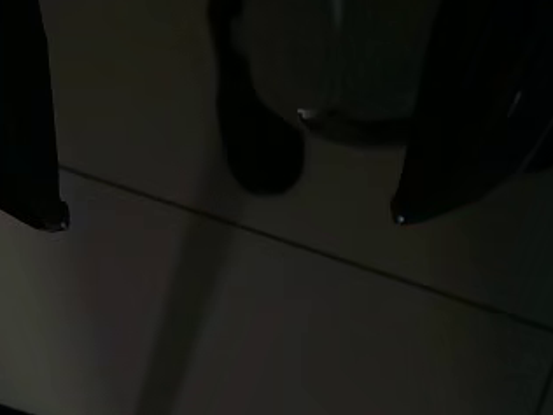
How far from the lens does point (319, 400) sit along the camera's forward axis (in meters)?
0.659

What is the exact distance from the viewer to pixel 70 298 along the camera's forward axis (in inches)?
24.89

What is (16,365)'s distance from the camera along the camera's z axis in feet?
2.046

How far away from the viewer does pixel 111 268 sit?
637 millimetres

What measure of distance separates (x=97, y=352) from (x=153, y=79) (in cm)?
25.9

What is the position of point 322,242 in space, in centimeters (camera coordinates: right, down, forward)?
(4.2, 3.3, 66.2)

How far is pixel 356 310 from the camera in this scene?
66.5 centimetres

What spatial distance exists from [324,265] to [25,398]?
0.312m

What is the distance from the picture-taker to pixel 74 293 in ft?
2.076

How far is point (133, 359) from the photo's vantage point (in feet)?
2.090

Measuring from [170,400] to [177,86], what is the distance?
29.3 cm

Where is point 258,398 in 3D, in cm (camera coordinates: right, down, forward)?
(-1.7, 18.1, 65.1)

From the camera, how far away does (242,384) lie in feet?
2.130

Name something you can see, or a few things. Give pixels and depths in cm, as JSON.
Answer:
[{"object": "tiled floor", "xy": [312, 389], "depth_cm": 65.8}]

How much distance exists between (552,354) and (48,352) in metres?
0.480
